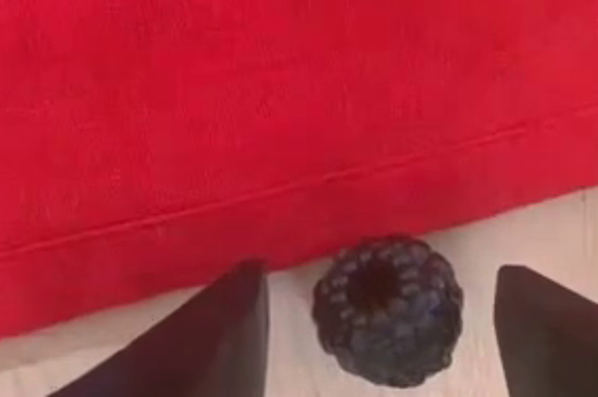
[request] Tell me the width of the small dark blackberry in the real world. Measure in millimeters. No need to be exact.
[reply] 22mm.
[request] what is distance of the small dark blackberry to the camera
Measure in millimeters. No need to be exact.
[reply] 102mm.
